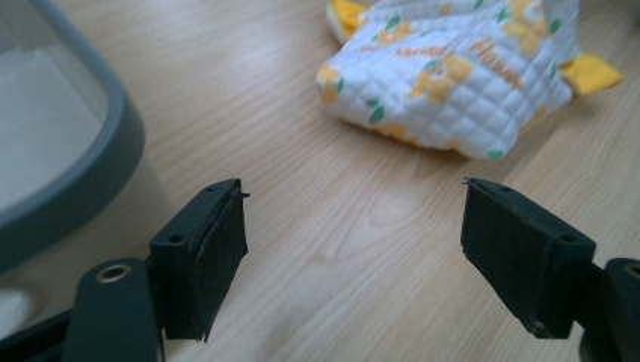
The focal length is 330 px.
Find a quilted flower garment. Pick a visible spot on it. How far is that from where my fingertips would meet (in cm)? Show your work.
Where the fingertips would meet: pixel (348, 202), depth ≈ 11.4 cm
Quilted flower garment: pixel (441, 77), depth ≈ 17.0 cm
Forward = object depth − fingertip depth = 17.0 − 11.4 = 5.6 cm
Right of the fingertips ≈ 5.4 cm
Down from the fingertips ≈ -6.1 cm
Total distance = √(forward² + right² + down²) = √(5.6² + 5.4² + (-6.1)²) = 9.9 cm
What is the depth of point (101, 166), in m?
0.085
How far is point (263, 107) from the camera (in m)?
0.222
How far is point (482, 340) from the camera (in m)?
0.143
